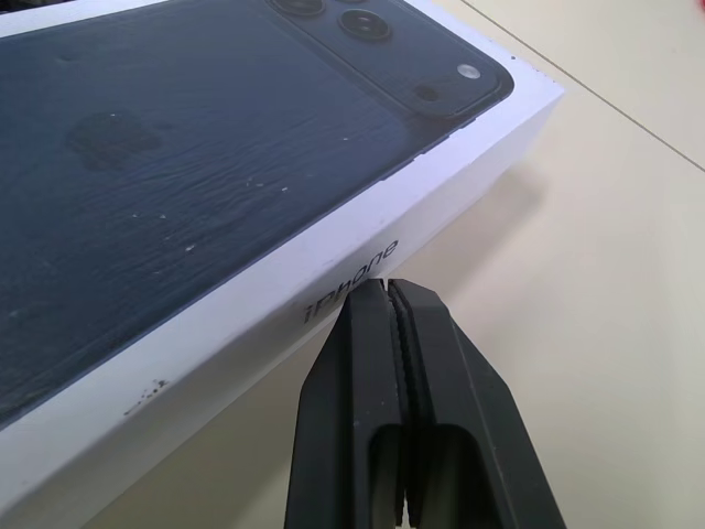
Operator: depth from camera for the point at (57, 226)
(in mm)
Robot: Around 73 millimeters.
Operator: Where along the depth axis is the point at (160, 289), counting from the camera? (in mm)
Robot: Around 70 millimeters.
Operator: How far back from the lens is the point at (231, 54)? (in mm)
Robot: Around 108 millimeters.
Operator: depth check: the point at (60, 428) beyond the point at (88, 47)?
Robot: Nope.
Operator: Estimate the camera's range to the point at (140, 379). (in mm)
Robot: Around 63 millimeters.
